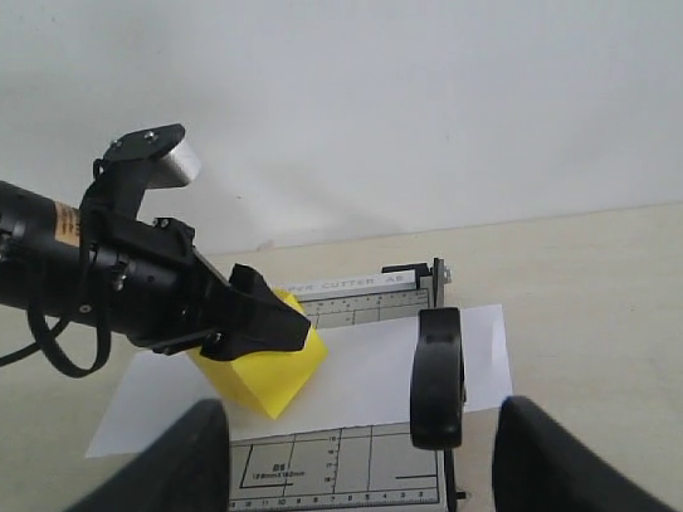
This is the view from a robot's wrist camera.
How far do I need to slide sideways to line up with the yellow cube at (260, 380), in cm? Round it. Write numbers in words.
Left six centimetres.
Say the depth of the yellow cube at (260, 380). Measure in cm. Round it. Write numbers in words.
Thirty-nine centimetres.
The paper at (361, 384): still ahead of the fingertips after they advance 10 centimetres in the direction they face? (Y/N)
Y.
